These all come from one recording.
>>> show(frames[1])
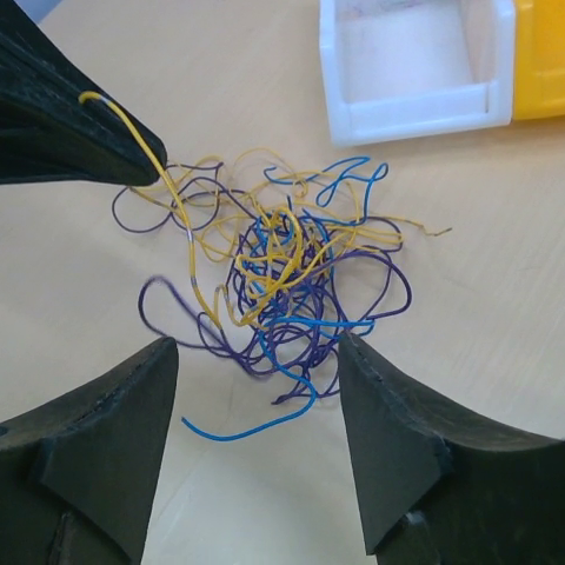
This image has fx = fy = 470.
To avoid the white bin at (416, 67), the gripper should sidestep left.
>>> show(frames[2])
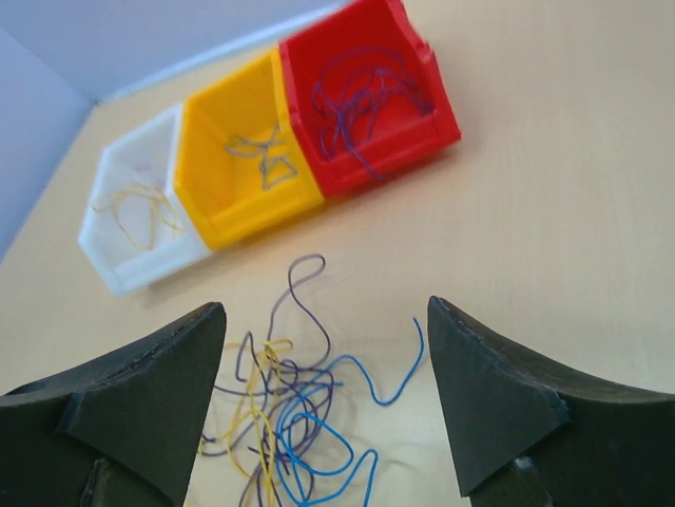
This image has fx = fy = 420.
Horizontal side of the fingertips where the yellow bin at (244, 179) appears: left
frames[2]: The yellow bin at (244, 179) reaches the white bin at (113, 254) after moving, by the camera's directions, 5 in to the left, 3 in down and 1 in back.
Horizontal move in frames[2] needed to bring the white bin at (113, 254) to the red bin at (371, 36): right.
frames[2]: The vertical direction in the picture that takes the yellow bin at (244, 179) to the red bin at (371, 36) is up.
